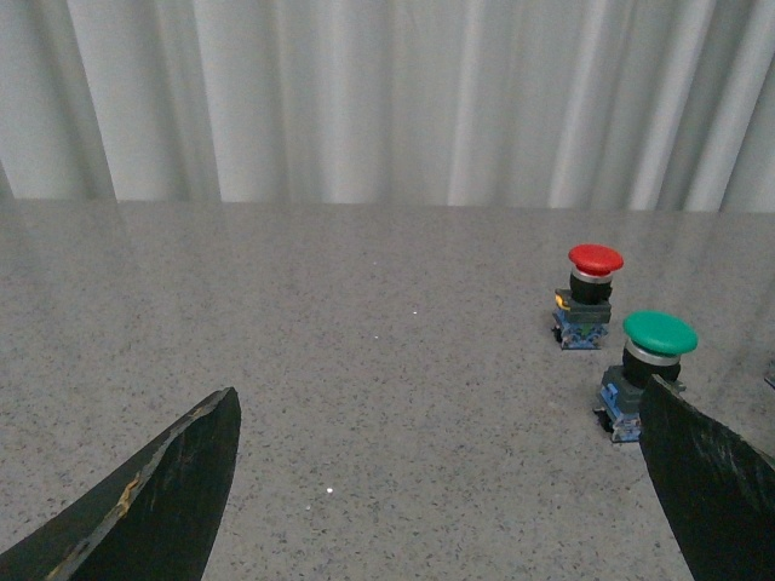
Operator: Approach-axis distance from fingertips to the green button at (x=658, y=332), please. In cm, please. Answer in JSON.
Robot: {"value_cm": 14.4}
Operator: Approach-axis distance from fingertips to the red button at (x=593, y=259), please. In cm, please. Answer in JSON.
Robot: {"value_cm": 23.6}
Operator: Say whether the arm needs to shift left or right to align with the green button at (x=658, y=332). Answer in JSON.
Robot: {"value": "right"}
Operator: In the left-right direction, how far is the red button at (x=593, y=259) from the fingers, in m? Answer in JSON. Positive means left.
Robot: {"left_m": -0.141}
